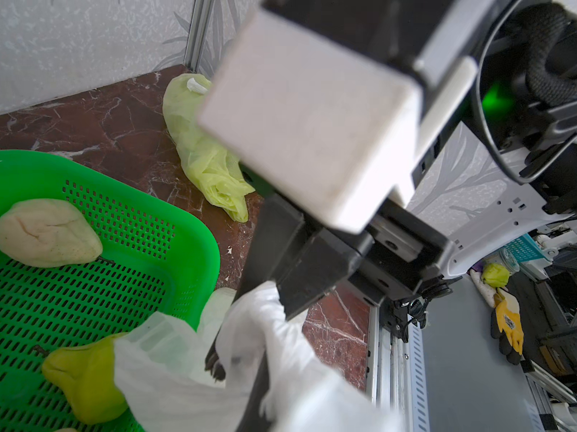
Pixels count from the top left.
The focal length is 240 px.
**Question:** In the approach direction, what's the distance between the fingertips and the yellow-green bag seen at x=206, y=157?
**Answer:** 35.0 cm

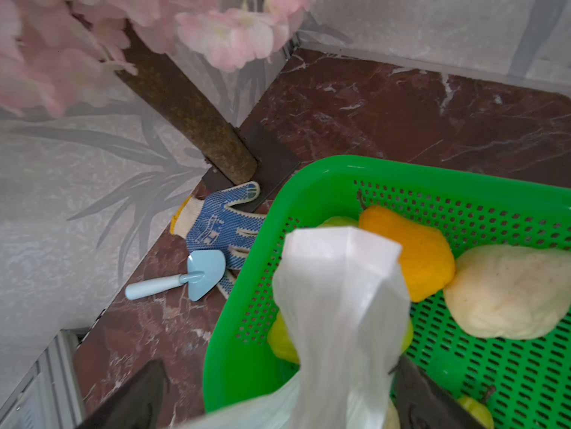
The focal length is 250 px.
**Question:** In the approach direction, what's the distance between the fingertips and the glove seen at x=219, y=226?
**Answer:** 30.8 cm

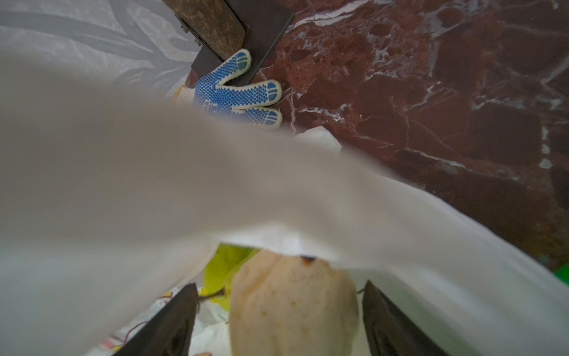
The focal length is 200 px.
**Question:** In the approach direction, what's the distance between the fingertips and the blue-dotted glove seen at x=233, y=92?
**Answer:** 23.9 cm

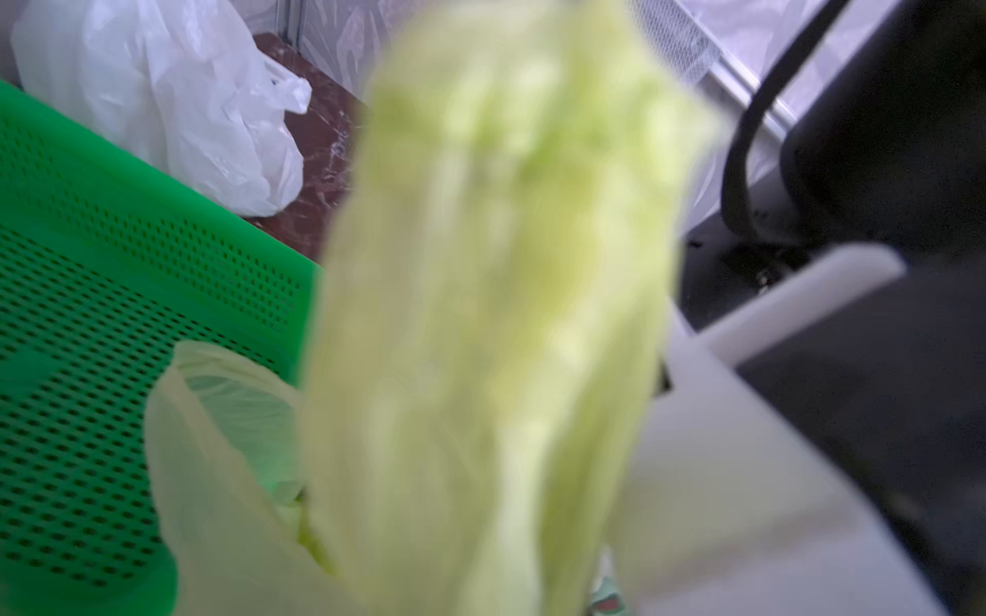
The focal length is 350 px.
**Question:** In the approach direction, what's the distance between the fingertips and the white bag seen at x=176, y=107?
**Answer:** 23.8 cm

